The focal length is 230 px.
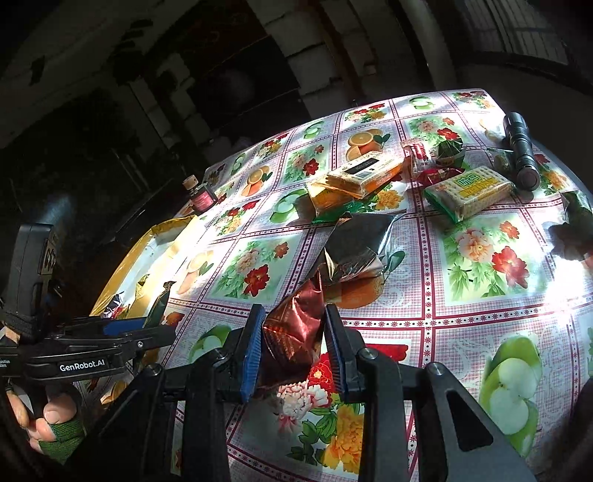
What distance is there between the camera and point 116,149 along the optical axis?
2.408 m

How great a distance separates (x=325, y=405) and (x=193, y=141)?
3205 mm

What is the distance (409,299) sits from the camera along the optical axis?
0.498 ft

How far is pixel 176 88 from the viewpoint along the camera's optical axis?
2052 millimetres

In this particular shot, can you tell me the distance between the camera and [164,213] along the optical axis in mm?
1778

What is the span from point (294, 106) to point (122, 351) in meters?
2.518

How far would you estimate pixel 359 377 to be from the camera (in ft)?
0.216

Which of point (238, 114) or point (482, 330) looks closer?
point (482, 330)

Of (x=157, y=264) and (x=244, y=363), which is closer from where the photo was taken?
(x=244, y=363)

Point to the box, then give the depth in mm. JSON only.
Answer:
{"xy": [155, 237], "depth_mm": 482}

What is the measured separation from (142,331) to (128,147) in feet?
12.599

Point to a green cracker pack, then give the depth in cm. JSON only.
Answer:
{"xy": [468, 191], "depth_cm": 16.9}

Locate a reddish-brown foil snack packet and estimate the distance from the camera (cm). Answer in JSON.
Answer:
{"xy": [292, 326], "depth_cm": 10.0}

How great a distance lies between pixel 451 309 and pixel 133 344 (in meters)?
0.232

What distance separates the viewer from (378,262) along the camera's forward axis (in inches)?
6.69

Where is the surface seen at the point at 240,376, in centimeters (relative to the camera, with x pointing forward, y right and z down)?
(6.6, -1.8, 4.1)

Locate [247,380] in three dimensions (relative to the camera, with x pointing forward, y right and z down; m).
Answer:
(0.067, -0.016, 0.043)

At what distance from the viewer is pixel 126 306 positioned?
0.343 metres

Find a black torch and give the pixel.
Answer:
(523, 156)

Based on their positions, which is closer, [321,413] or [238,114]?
[321,413]

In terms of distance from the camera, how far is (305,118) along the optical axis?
2144 millimetres
